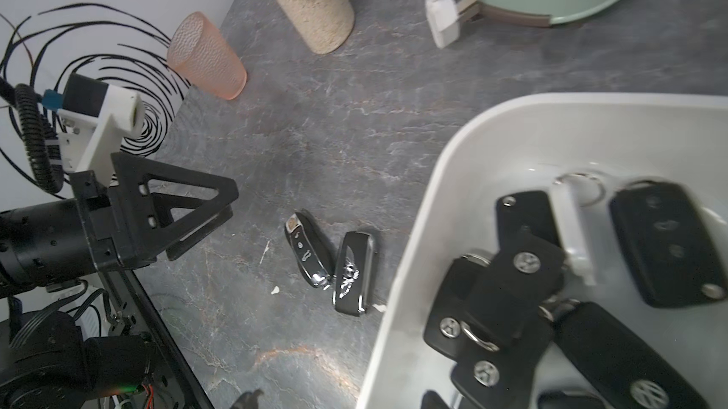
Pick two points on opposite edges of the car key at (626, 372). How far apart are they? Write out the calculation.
Actual span ≈ 3.4 cm
Edges: (604, 397), (650, 347)
Span in the image = √((650 − 604)² + (397 − 347)²) = 68 px
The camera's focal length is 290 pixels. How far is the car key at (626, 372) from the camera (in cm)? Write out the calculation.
Depth = focal length × actual span ÷ span in the image = 290 × 3.4 ÷ 68 = 14.5 cm
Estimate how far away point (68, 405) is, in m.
0.282
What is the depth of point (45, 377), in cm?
26.2
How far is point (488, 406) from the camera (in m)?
0.163
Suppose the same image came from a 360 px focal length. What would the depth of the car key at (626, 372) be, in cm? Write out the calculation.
Depth = focal length × actual span ÷ span in the image = 360 × 3.4 ÷ 68 = 18.0 cm
